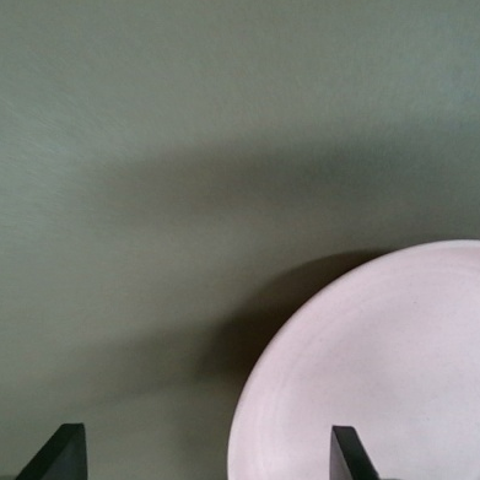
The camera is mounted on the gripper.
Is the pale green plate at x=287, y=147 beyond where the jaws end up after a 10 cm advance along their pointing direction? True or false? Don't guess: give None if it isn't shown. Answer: None
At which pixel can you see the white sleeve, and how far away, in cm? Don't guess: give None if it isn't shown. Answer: None
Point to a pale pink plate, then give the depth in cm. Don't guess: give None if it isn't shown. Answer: x=429, y=389, 24.6 cm
